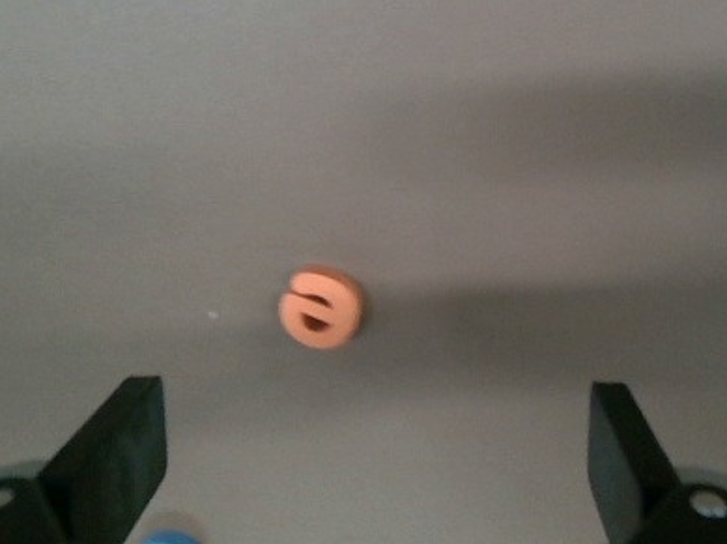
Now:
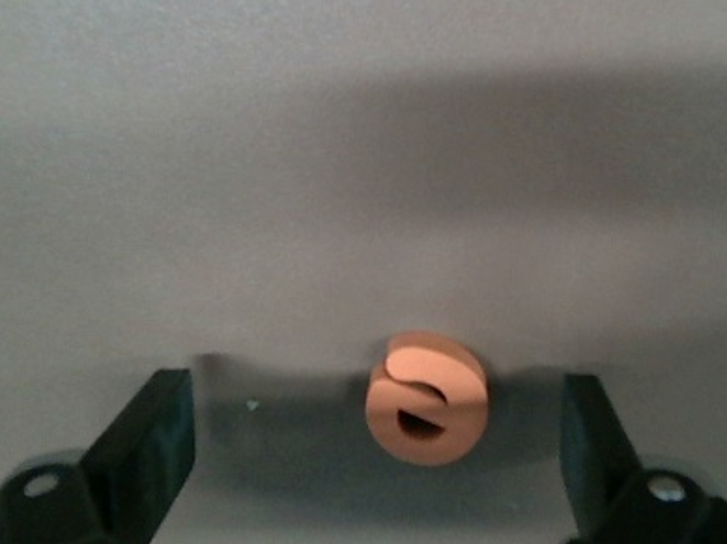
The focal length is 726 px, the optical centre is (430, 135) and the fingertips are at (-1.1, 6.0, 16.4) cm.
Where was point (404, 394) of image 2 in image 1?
[304, 303]
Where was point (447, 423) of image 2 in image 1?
[332, 320]
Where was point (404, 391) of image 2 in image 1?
[303, 301]
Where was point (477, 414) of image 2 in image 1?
[350, 313]
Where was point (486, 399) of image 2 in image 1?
[356, 304]
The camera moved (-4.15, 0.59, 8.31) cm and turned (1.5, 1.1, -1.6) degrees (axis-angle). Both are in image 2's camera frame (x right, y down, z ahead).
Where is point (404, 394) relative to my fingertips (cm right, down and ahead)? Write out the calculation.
Match in image 1: (304, 303)
Lens distortion: small
Corrected for the turn = (304, 303) rotated by (-1.5, -1.1, 1.6) degrees = (284, 320)
Disparity in x = 284 - 404 = -120 px
Pixels from centre = 284 - 430 = -146 px
Depth = (focal length · move right - pixels from centre · move ahead) / disparity = (726 · (-4.15) - (-146) · 8.31) / (-120) = (-3012.9 - (-1213.26)) / (-120) = -1799.64 / (-120) = 15.0 cm
Right of the camera = (x - centre x) · depth / focal length = (404 - 430) · 15.0 / 726 = -0.5 cm
Down from the camera = (y - centre y) · depth / focal length = (394 - 135) · 15.0 / 726 = 5.4 cm
Offset = (right, down, depth) - fingertips = (-0.5, 5.4, 15.0) - (-1.1, 6.0, 16.4) = (0.6, -0.6, -1.4) cm
Between the fingers? yes
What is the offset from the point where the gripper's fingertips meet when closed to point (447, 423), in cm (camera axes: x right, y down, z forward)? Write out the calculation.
Match in image 1: (332, 320)
Lens distortion: small
Corrected for the turn = (332, 320) rotated by (-1.5, -1.1, 1.6) degrees = (312, 338)
Disparity in x = 312 - 447 = -135 px
Pixels from centre = 312 - 430 = -118 px
Depth = (focal length · move right - pixels from centre · move ahead) / disparity = (726 · (-4.15) - (-118) · 8.31) / (-135) = (-3012.9 - (-980.58)) / (-135) = -2032.32 / (-135) = 15.1 cm
Right of the camera = (x - centre x) · depth / focal length = (447 - 430) · 15.1 / 726 = 0.4 cm
Down from the camera = (y - centre y) · depth / focal length = (423 - 135) · 15.1 / 726 = 6.0 cm
Offset = (right, down, depth) - fingertips = (0.4, 6.0, 15.1) - (-1.1, 6.0, 16.4) = (1.5, 0.0, -1.3) cm
Between the fingers? yes
